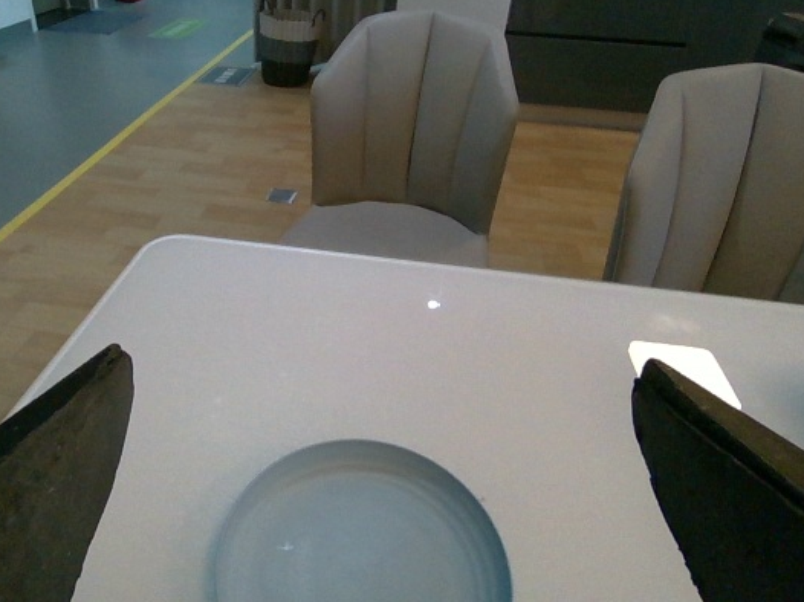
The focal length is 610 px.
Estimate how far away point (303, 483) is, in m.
0.486
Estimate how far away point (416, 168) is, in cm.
121.6
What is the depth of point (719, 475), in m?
0.078
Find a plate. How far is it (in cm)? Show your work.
Location: (359, 526)
Edge pixels: (223, 521), (489, 521)
Apparent span = 489 − 223 = 266 px
Real span ≈ 19.7 cm
Distance = focal length × real span ÷ apparent span = 610 × 19.7 ÷ 266 = 45.2 cm
